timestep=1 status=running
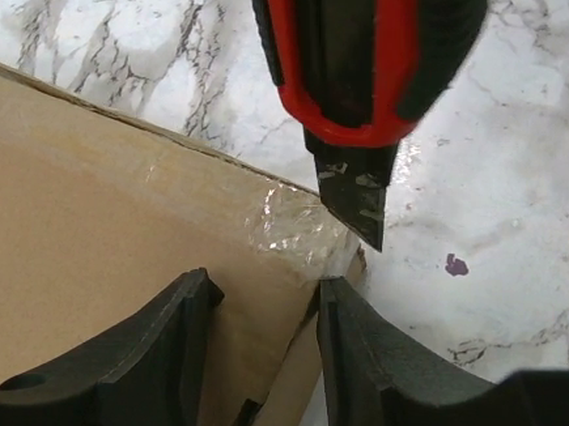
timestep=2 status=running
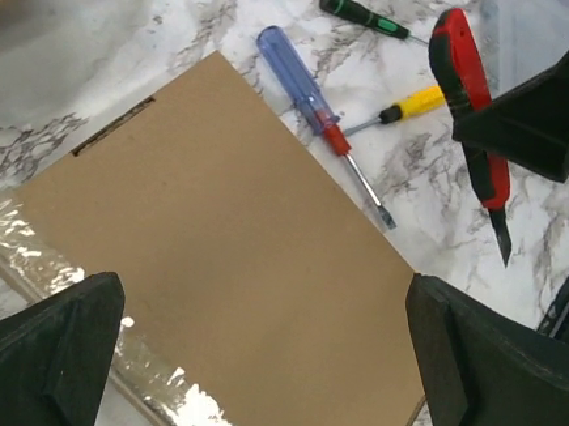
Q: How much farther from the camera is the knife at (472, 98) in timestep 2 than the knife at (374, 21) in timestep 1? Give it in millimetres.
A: 274 millimetres.
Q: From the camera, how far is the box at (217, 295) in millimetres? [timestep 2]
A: 288 millimetres.
